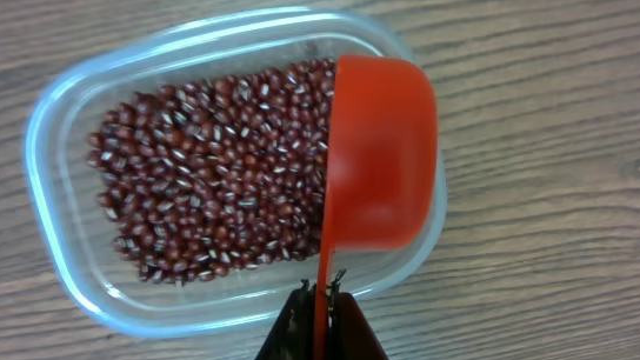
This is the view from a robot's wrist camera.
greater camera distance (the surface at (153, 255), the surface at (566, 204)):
The surface at (566, 204)
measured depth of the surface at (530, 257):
23 cm
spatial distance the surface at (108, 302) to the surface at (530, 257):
22 cm
